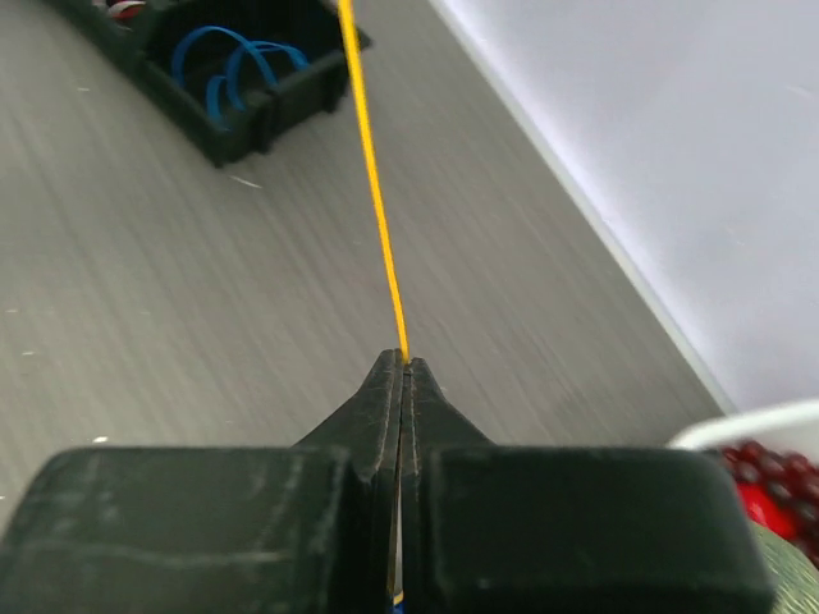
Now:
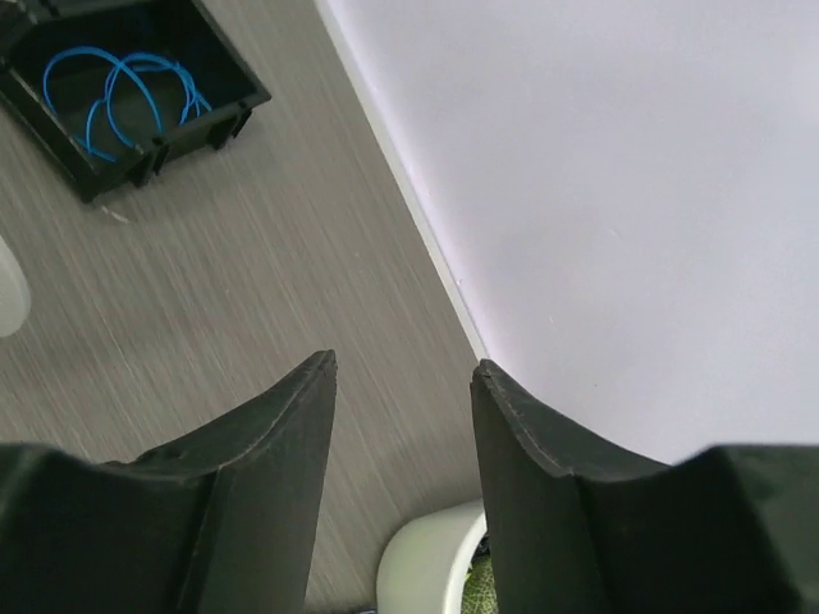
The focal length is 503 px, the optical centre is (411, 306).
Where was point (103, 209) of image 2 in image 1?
[235, 178]
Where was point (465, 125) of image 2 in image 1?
[584, 37]
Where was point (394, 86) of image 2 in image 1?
[500, 27]
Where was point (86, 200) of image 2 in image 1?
[217, 166]
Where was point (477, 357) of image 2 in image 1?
[643, 298]
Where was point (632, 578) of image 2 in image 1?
on the gripper
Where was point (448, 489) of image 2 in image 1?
[631, 445]
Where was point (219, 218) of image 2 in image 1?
[341, 175]
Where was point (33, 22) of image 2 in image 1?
[159, 9]
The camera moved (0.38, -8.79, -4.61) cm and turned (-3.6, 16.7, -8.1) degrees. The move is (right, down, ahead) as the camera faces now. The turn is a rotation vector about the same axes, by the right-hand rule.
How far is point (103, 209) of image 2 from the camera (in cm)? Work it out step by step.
Match in image 1: (235, 178)
Lens distortion: small
With the camera's turn undone = (235, 178) rotated by (3.6, -16.7, 8.1) degrees = (68, 80)
Shift in y = 80 - 209 = -129 px
Pixels from centre = 80 - 306 = -226 px
Depth = (focal length × move down - pixels from centre × move ahead) / shift = (503 × (-8.79) - (-226) × (-4.61)) / (-129) = (-4421.37 - 1041.86) / (-129) = -5463.23 / (-129) = 42.4 cm
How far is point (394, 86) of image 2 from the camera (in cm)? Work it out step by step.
Match in image 1: (500, 27)
Lens distortion: small
With the camera's turn undone = (500, 27) rotated by (3.6, -16.7, 8.1) degrees = (395, -4)
Shift in y = -4 - 86 = -90 px
Pixels from centre = -4 - 306 = -310 px
Depth = (focal length × move down - pixels from centre × move ahead) / shift = (503 × (-8.79) - (-310) × (-4.61)) / (-90) = (-4421.37 - 1429.1) / (-90) = -5850.47 / (-90) = 65.0 cm
